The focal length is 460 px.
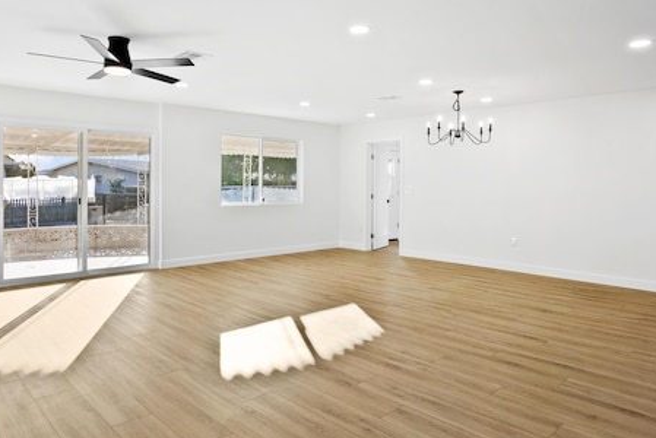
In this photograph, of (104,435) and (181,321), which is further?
(181,321)

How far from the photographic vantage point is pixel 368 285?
610 cm

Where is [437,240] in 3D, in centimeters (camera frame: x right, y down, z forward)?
(186, 35, 816)

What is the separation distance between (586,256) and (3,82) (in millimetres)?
7891

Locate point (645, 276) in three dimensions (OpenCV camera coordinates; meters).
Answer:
(3.99, 0.71, 6.25)

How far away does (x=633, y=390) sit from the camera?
10.5 feet

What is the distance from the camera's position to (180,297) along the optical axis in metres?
5.19

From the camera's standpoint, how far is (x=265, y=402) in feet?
9.24

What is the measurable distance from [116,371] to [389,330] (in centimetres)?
230

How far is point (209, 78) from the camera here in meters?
5.12

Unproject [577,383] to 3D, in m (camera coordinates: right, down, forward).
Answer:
(1.64, 1.08, 3.27)

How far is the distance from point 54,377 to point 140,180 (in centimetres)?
411

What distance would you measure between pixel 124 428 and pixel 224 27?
2850 millimetres

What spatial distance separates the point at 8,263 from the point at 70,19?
3.76 meters

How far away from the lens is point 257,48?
4056mm

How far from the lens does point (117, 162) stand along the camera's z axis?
642cm

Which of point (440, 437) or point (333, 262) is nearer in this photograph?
point (440, 437)

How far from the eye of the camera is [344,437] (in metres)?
2.46

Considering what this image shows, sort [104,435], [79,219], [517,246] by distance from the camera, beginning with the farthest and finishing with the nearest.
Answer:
1. [517,246]
2. [79,219]
3. [104,435]

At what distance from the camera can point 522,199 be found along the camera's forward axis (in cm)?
717

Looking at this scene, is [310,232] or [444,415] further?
[310,232]

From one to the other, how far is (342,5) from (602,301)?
14.9 feet

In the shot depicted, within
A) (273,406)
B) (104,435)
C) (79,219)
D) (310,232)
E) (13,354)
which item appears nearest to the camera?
(104,435)
